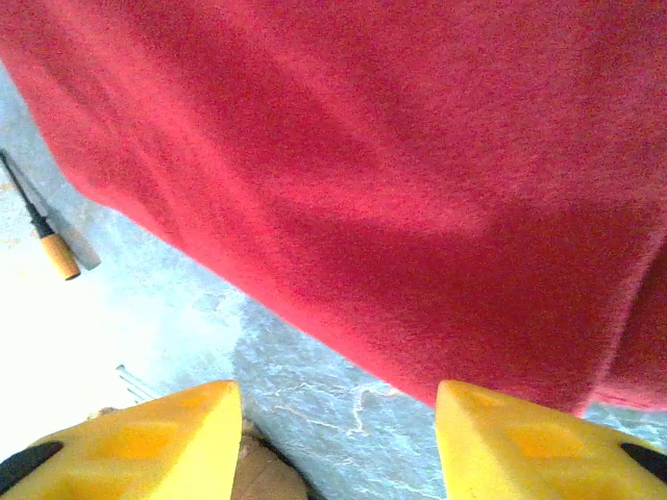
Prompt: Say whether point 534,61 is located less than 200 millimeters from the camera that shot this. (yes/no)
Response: yes

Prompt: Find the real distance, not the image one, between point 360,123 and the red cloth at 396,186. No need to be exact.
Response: 22 millimeters

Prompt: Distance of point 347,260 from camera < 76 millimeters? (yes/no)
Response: no

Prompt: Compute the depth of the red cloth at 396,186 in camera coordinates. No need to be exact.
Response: 127 millimeters

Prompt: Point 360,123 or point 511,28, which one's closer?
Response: point 511,28

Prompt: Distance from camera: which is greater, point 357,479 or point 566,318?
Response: point 357,479

